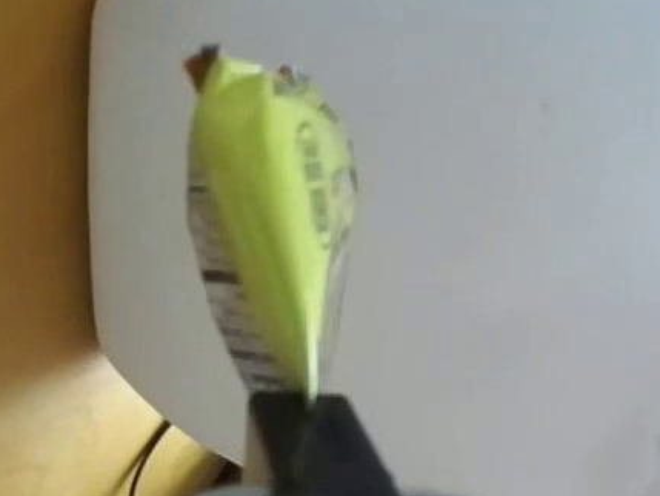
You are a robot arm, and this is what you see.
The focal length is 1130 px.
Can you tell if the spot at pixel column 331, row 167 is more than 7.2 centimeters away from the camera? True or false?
True.

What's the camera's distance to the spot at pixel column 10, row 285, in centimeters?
Around 41.9 centimeters.

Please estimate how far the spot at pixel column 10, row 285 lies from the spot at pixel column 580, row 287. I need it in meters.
The distance is about 0.207 meters.

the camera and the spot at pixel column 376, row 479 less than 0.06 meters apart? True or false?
False.

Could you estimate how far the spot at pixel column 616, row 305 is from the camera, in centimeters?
Depth: 32.8 centimeters.

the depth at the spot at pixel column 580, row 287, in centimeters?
The spot at pixel column 580, row 287 sits about 33.2 centimeters away.

